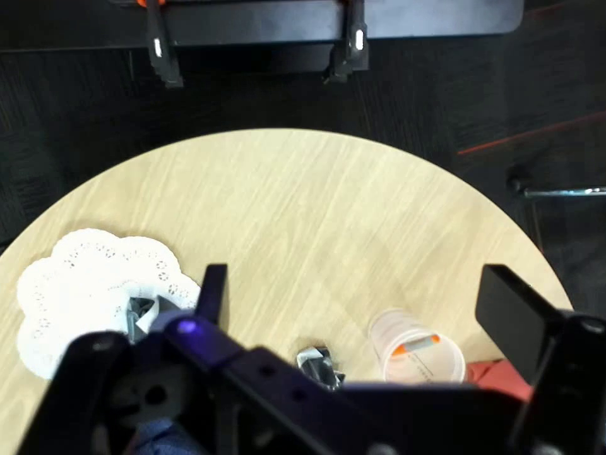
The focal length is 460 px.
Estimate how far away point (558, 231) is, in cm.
143.0
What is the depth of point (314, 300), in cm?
60.7
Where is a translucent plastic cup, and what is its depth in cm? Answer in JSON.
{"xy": [420, 356], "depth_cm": 59.1}
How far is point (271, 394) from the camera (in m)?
0.085
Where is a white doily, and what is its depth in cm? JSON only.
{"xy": [102, 269], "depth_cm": 57.8}
